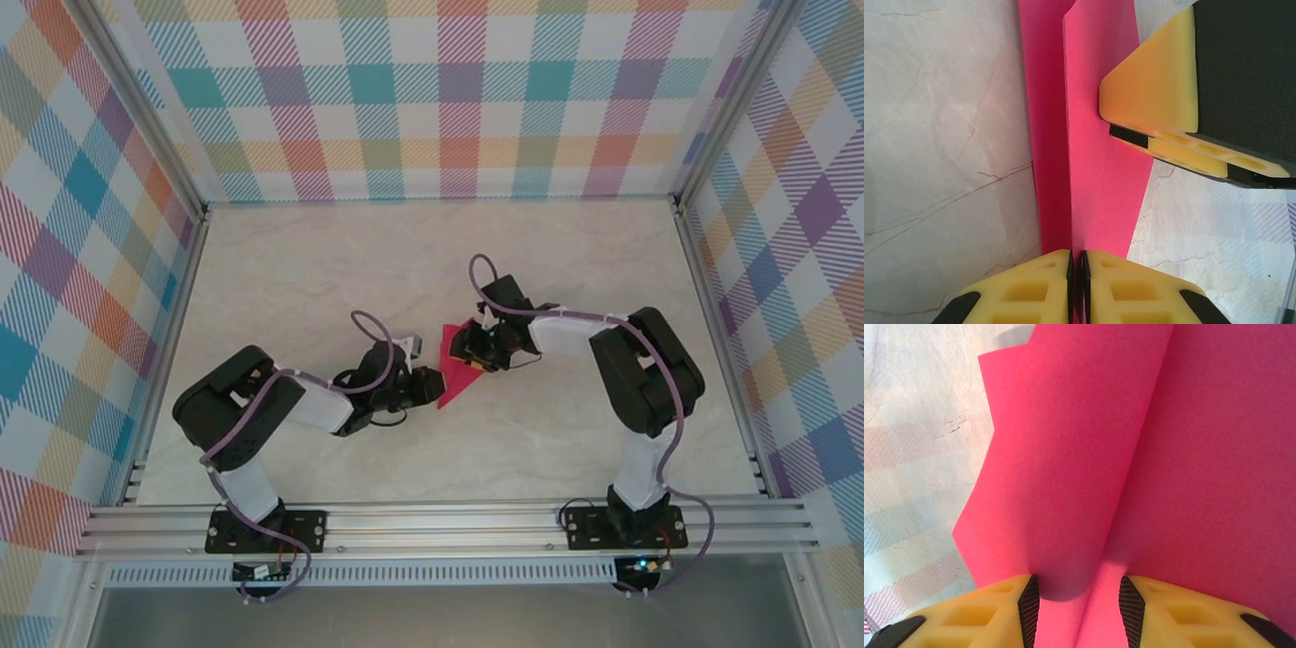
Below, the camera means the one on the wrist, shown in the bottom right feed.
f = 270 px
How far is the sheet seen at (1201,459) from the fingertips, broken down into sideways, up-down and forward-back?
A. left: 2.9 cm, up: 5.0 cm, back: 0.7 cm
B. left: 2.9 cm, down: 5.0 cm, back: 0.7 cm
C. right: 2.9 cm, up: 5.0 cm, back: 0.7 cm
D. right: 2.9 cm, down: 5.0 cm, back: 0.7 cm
C
